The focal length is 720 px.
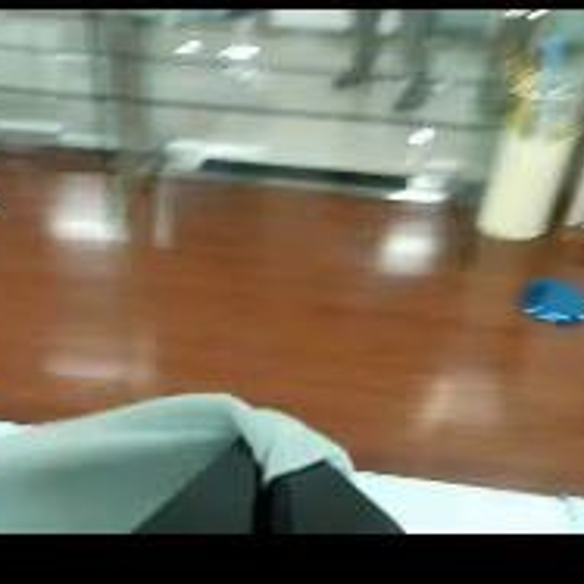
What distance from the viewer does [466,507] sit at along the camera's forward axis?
2.942 feet

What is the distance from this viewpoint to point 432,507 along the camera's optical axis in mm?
894

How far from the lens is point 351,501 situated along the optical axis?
147 mm

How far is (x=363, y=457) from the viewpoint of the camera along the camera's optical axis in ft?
6.09

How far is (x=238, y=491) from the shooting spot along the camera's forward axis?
0.15 metres

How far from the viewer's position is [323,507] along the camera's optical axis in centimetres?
14.2

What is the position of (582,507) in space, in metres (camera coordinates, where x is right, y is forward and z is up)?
(0.361, 0.904, -0.269)

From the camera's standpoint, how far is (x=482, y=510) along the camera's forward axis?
894 mm

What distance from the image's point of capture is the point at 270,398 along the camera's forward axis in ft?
6.62

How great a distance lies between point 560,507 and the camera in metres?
0.90
